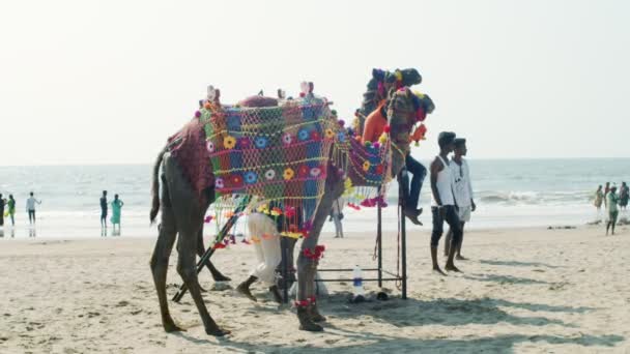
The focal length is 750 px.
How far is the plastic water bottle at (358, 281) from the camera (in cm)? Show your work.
Opposite edges: (356, 265), (359, 301)
Real span ≈ 40.0 cm
Span in the image = √((359 − 356)² + (301 − 265)²) = 36 px
Depth = focal length × real span ÷ span in the image = 750 × 40.0 ÷ 36 = 833.3 cm
